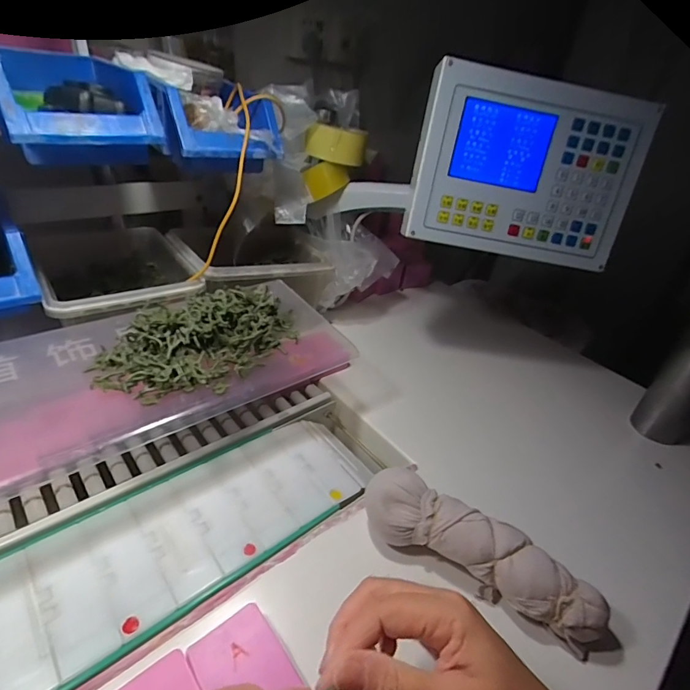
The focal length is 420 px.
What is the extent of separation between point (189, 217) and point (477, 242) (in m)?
0.428

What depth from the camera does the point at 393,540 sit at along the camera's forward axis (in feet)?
1.208

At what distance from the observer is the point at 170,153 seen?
0.455 meters

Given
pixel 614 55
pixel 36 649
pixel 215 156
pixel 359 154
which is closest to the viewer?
pixel 36 649

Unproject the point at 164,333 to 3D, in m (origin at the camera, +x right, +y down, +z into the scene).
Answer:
(-0.163, -0.011, 0.381)

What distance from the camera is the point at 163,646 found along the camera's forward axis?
30.1cm

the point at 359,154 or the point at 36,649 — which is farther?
the point at 359,154

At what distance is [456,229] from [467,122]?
11.1 cm

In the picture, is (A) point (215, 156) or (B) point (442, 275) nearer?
(A) point (215, 156)

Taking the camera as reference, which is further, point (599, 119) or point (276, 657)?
point (599, 119)

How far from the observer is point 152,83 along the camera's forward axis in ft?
1.388

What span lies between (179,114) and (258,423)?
33.3 centimetres

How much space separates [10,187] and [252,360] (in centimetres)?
36.0

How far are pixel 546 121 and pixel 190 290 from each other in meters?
0.434

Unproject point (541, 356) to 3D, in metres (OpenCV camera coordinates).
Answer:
(0.340, 0.020, 0.729)

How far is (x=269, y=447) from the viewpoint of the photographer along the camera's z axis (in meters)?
0.454

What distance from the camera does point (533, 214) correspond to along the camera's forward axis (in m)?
0.483

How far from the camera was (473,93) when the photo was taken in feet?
1.455

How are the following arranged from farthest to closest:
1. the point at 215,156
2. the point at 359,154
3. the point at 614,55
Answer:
the point at 614,55 > the point at 359,154 > the point at 215,156

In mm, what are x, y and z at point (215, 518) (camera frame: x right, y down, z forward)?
(-116, 155, 377)

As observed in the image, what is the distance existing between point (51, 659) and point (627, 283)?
1.086m

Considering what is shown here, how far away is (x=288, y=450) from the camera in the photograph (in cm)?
45.3

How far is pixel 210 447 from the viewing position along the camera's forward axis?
448 millimetres
